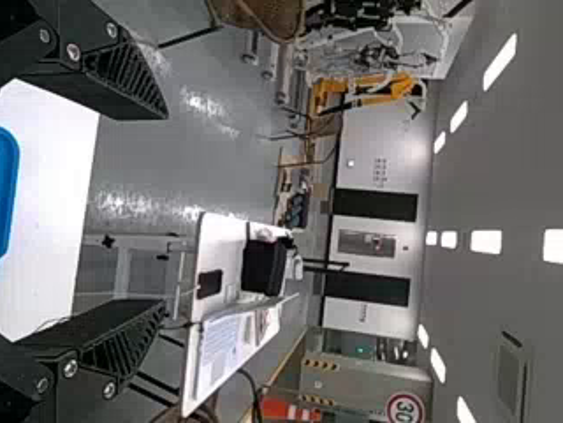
Pixel (502, 191) is at a depth of 4.32 meters.
The camera depth at pixel (152, 141) is 2.13 meters.
From where the picture was taken, pixel (475, 312) is about 4.87 meters away.
